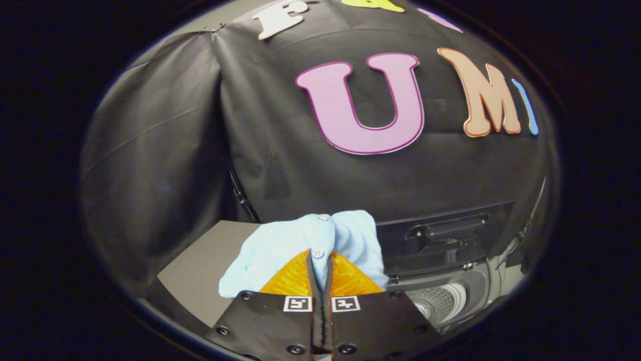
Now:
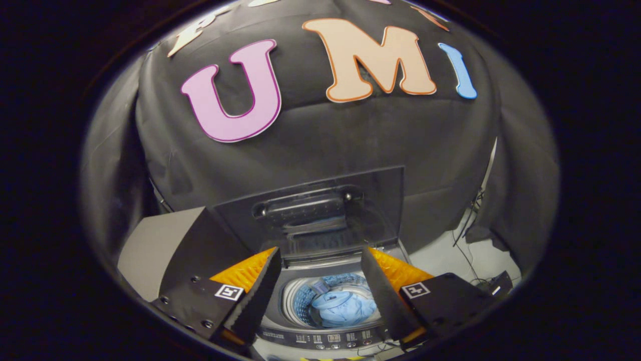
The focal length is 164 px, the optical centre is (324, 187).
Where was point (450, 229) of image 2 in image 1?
[498, 255]
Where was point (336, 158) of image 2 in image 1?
[453, 186]
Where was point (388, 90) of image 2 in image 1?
[498, 129]
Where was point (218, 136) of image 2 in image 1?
[342, 145]
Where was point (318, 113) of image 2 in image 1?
[448, 141]
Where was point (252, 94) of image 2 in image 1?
[395, 108]
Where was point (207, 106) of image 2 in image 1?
[334, 108]
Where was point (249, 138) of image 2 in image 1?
[381, 153]
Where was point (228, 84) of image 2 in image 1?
[364, 90]
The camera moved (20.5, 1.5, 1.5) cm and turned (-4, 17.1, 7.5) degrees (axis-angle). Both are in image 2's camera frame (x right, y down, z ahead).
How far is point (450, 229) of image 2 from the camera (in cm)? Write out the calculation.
Same point in image 1: (498, 255)
Lens distortion: too large to triangulate
Depth ≈ 90.4 cm
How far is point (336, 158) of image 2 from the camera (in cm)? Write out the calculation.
Same point in image 1: (453, 186)
Lens distortion: too large to triangulate
Depth ≈ 43.1 cm
